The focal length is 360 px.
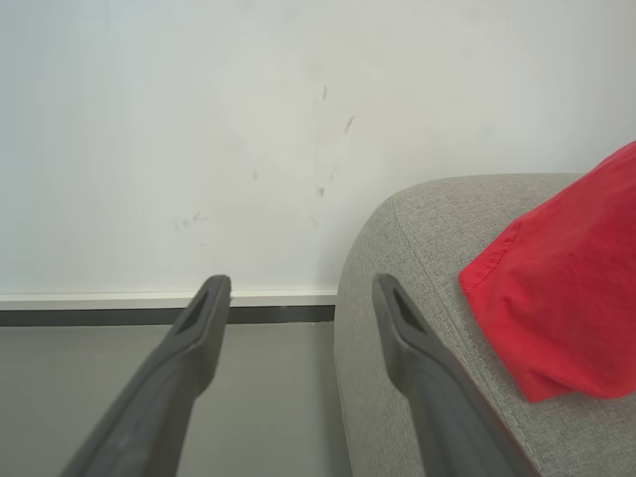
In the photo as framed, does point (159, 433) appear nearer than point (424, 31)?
Yes

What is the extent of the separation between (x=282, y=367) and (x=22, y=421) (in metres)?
0.369

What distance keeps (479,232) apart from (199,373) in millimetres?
228

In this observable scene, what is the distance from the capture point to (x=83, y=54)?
1.287 feet

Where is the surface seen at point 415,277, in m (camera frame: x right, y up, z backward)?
(0.070, -0.028, -0.251)

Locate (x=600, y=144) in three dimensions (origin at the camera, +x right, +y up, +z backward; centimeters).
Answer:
(38.6, 12.8, -48.3)

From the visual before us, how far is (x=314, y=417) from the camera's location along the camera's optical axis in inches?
18.54

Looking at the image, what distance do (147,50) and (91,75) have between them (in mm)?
73

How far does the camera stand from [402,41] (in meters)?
0.411

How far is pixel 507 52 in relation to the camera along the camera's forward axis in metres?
0.422

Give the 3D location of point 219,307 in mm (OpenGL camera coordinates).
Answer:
(-27, -19, -96)

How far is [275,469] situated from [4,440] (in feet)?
1.196

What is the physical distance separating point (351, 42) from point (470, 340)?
13.80 inches

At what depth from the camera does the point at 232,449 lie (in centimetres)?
43.0

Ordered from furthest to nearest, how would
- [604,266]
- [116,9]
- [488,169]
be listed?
[488,169]
[116,9]
[604,266]

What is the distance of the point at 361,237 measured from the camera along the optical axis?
1.200ft

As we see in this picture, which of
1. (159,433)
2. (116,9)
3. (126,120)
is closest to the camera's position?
(159,433)

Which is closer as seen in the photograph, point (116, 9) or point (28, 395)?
point (116, 9)

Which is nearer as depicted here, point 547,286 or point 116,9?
point 547,286

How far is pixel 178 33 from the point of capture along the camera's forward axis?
39.1 cm

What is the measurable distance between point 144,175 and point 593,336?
1.591 ft

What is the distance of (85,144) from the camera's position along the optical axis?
1.440ft

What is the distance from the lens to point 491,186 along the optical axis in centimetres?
31.7
